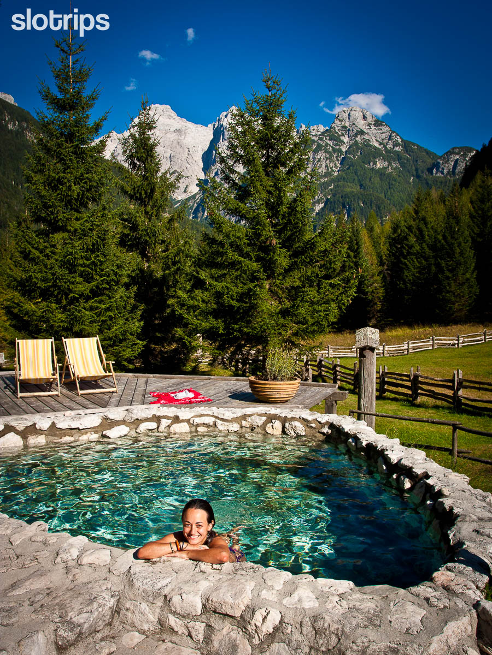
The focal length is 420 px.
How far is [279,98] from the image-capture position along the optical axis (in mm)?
13336

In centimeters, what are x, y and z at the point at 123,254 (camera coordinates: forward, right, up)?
(1347, -392, 233)

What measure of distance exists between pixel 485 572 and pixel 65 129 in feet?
48.6

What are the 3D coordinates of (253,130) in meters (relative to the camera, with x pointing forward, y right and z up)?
(13.37, 0.25, 6.24)

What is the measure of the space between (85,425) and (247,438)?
251 cm

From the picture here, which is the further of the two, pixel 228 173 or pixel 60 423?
pixel 228 173

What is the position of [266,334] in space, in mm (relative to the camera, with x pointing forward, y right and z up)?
(12102, 588, -212)

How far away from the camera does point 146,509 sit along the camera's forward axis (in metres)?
4.35

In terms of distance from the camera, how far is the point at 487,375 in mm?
16906

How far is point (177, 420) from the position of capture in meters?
6.91

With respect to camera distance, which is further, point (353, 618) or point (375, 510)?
point (375, 510)

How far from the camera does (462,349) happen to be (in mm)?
24266

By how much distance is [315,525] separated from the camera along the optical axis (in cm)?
405

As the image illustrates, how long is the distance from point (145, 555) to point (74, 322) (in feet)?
34.2

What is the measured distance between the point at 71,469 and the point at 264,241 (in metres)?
8.77

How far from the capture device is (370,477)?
5211 mm

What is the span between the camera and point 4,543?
9.77ft

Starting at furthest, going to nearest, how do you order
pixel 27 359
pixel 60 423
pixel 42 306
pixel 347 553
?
pixel 42 306
pixel 27 359
pixel 60 423
pixel 347 553

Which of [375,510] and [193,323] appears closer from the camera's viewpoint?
[375,510]

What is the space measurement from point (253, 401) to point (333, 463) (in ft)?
7.72

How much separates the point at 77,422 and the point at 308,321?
7246 millimetres

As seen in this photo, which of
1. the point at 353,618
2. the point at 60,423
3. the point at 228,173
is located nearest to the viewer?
the point at 353,618

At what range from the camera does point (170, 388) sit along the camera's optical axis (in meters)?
8.72
